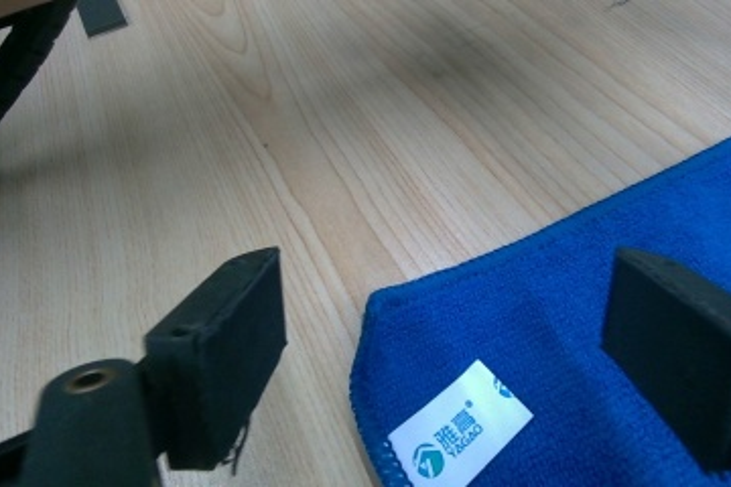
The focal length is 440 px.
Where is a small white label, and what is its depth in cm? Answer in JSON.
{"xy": [451, 439], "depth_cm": 11.6}
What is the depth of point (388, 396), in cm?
12.3
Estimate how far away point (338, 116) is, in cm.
18.6
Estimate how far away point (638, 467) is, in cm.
11.0
